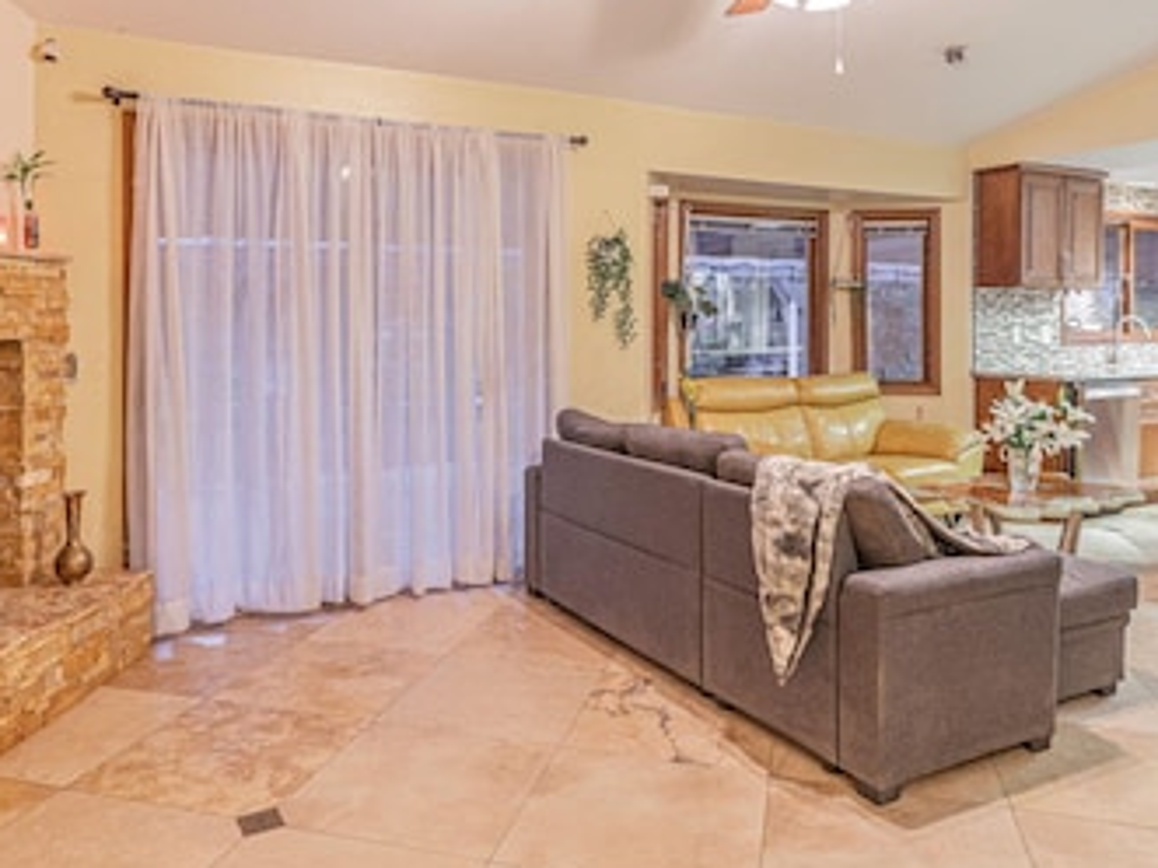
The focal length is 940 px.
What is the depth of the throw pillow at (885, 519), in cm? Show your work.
Opposite edges: (850, 543), (936, 543)
True span ≈ 25.5 cm
Span in the image = 936 − 850 = 86 px
Distance from the camera = focal length × true span ÷ span in the image = 940 × 25.5 ÷ 86 = 278.7 cm
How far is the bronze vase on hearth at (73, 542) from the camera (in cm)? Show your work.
Opposite edges: (73, 490), (73, 585)
True span ≈ 37.6 cm
Span in the image = 585 − 490 = 95 px
Distance from the camera = focal length × true span ÷ span in the image = 940 × 37.6 ÷ 95 = 372.0 cm
